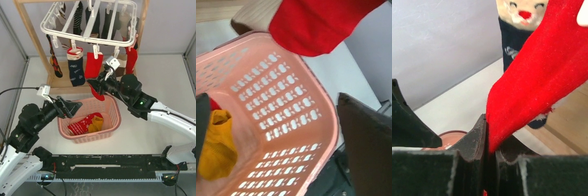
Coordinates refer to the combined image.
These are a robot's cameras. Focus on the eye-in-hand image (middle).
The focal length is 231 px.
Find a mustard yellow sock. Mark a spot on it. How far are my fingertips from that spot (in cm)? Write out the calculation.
Where the fingertips would meet: at (273, 98), depth ≈ 14.9 cm
Mustard yellow sock: at (216, 145), depth ≈ 36.1 cm
Ahead = object depth - fingertip depth = 36.1 - 14.9 = 21.2 cm
Right of the fingertips ≈ -9.1 cm
Down from the fingertips ≈ 10.0 cm
Total distance = √(ahead² + right² + down²) = √(21.2² + (-9.1)² + 10.0²) = 25.1 cm
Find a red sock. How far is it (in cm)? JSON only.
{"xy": [320, 16], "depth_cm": 20.9}
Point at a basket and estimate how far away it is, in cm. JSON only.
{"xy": [283, 96], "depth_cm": 38.8}
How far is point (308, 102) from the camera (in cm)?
36.5
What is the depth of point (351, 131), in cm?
12.0
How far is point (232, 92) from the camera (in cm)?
44.4
